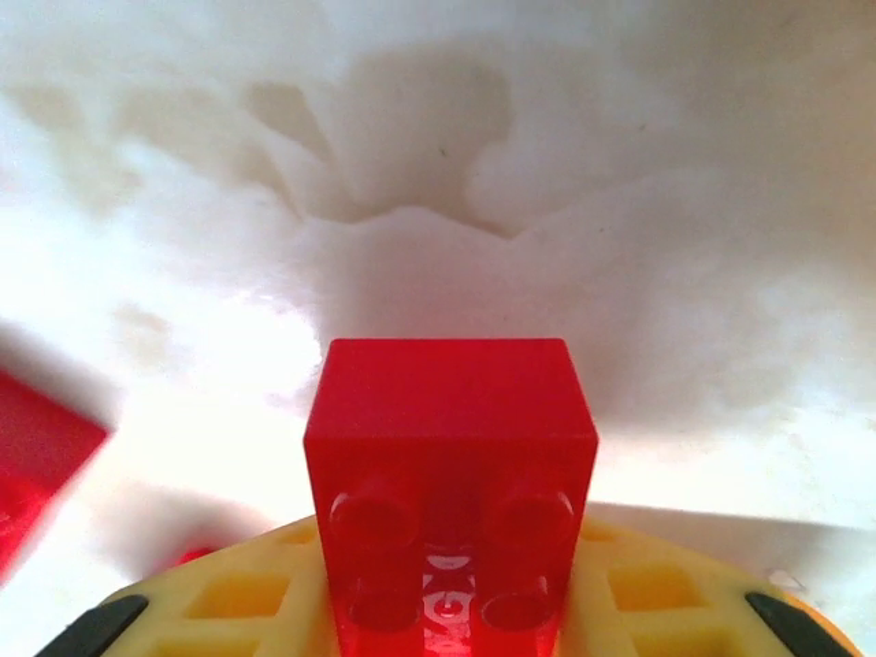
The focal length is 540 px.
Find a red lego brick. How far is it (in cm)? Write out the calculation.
Pixel: (452, 448)
Edge pixels: (315, 498), (585, 498)
Apparent size = 585 - 315 = 270 px
Physical size: about 3.1 cm
Distance = focal length * physical size / apparent size = 540 * 3.1 / 270 = 6.2 cm
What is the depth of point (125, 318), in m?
0.098
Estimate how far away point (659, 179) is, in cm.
8.3
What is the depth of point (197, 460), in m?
0.114
